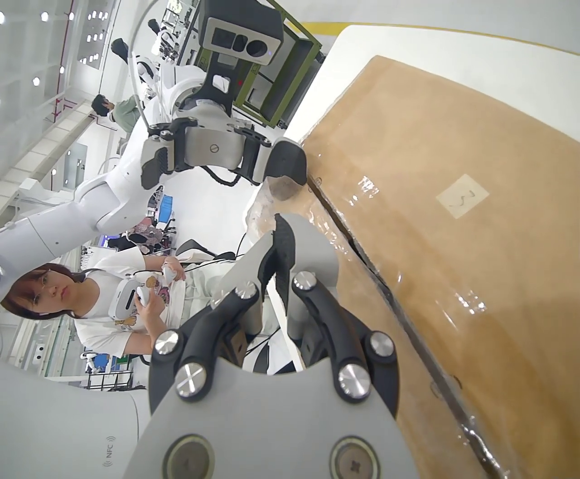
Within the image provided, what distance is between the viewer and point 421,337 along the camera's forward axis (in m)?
0.12

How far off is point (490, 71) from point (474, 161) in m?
0.25

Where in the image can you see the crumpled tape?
(259, 214)

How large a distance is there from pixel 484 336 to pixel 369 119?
17.2 centimetres

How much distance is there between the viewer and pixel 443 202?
125 mm

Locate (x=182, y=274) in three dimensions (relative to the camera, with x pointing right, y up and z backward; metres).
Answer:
(-0.445, -0.197, -0.962)

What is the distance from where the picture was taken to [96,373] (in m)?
3.90

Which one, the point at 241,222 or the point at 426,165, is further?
the point at 241,222

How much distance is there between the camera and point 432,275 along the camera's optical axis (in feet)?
0.40

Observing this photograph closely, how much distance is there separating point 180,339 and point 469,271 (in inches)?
5.48

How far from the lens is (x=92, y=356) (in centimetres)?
401.8

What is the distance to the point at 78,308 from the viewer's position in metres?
0.80

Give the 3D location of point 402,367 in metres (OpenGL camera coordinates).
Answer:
(0.074, -0.084, -0.126)

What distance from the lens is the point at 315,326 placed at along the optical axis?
7.5cm

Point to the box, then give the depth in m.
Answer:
(430,180), 0.133 m

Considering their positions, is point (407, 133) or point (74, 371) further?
point (74, 371)

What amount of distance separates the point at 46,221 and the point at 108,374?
17.551 feet

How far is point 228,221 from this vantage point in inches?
92.16

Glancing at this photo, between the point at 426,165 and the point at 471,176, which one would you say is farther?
the point at 426,165
